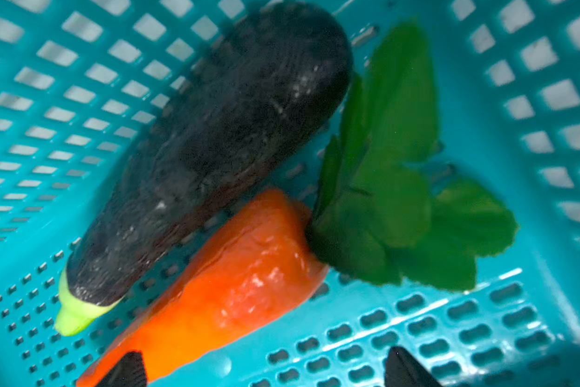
The eggplant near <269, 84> is the target; the vertical direction the orange carrot needs to travel in the image is up.
Vertical direction in the photo, the orange carrot to the basket near <12, 19>: up.
Relative to the gripper, the basket near <12, 19> is on the left.
